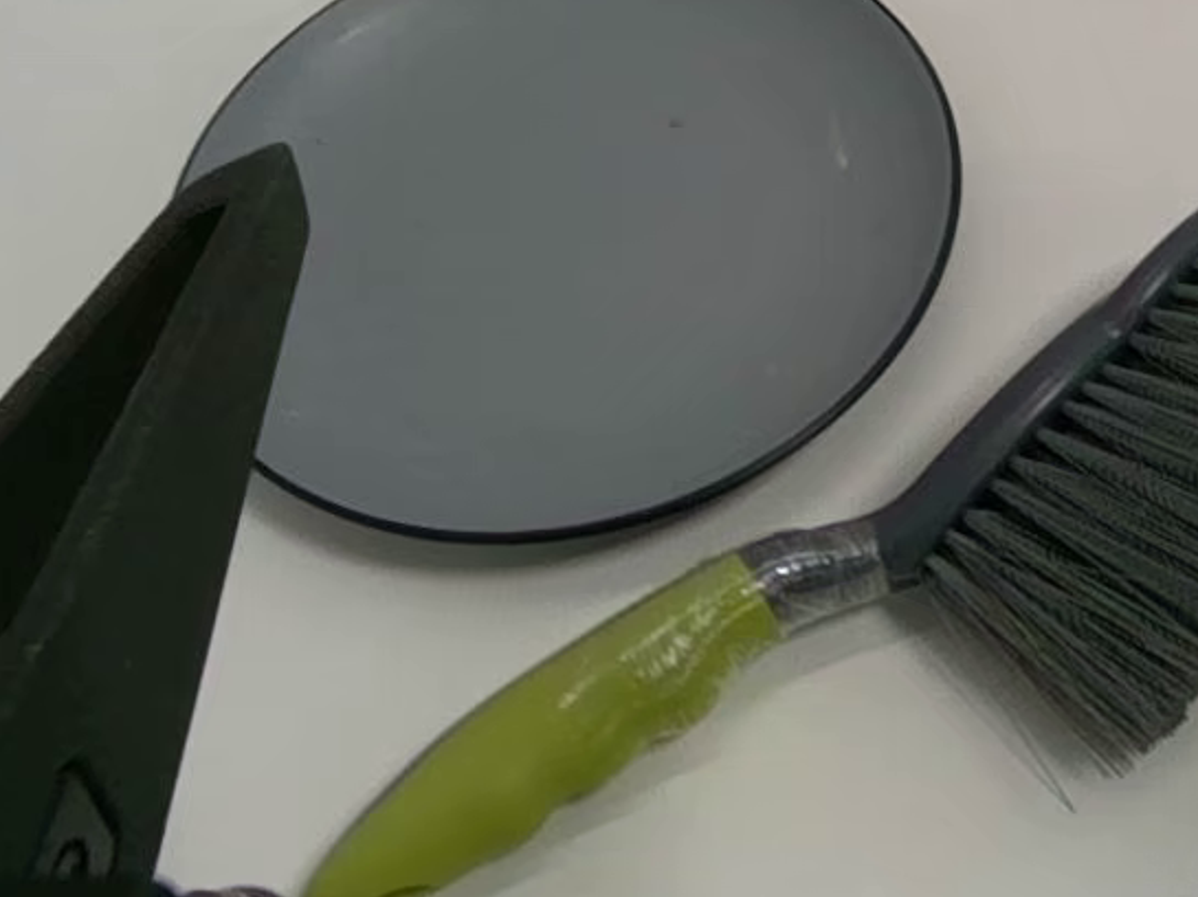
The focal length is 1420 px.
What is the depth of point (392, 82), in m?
0.439
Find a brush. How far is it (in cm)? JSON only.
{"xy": [1106, 526], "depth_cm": 30.5}
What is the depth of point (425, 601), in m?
0.346
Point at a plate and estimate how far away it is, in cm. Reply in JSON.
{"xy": [607, 115], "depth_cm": 43.0}
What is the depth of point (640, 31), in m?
0.445
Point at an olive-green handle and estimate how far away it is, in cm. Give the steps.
Location: (618, 691)
Edges: (492, 697), (566, 804)
Apparent size = √((566 − 492)² + (804 − 697)²) = 130 px
Actual size ≈ 2.7 cm
Distance from the camera = focal length × actual size ÷ apparent size = 1420 × 2.7 ÷ 130 = 29.5 cm
